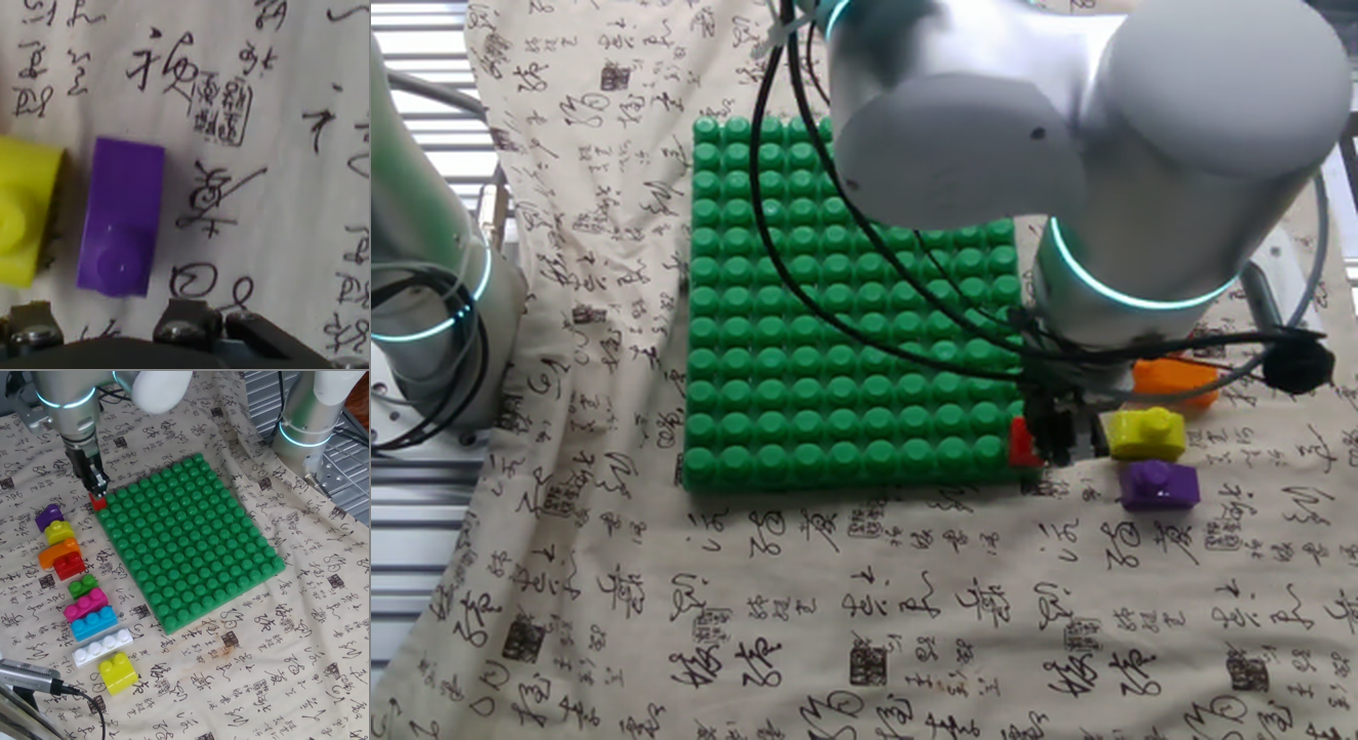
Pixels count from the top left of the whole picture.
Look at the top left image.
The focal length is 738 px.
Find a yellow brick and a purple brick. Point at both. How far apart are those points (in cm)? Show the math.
Yellow brick: pixel (12, 210), depth ≈ 28.6 cm
Purple brick: pixel (123, 215), depth ≈ 30.6 cm
Offset in the image plane ≈ 4.4 cm
Depth offset = 30.6 - 28.6 = 2.0 cm
Distance = √(offset in the image plane² + depth offset²) = √(4.4² + 2.0²) = 4.8 cm
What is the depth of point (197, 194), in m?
0.34
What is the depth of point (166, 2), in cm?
34.4
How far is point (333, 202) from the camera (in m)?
0.34
